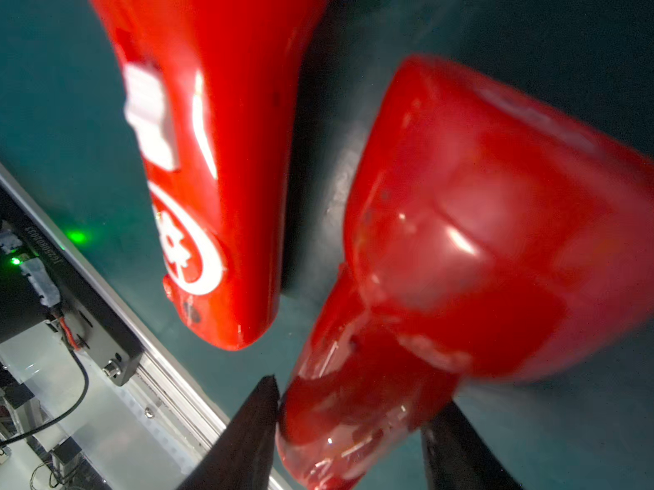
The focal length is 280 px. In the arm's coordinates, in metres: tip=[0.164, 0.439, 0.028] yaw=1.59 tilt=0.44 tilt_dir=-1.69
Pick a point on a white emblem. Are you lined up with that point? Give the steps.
White emblem: pixel (177, 255)
Where the gripper would land: (352, 402)
Gap right in the picture ≈ -0.043 m
Gap up in the picture ≈ 0.051 m
Picture right, in the arm's axes = (cos(yaw), sin(yaw)) = (cos(1.59), sin(1.59)) = (-0.019, 1.000)
Picture up, in the arm's axes = (-sin(yaw), cos(yaw)) = (-1.000, -0.019)
Move = gap right × picture right + gap up × picture up = -0.043 × (-0.019, 1.000) + 0.051 × (-1.000, -0.019) = (-0.050, -0.044) m
Target = tip + move = (0.164, 0.439) + (-0.050, -0.044) = (0.114, 0.395) m
Length of the move = √((-0.050)² + (-0.044)²) = 0.067 m
Lined up (within 0.02 m)? 0.067 ≥ 0.02, so no
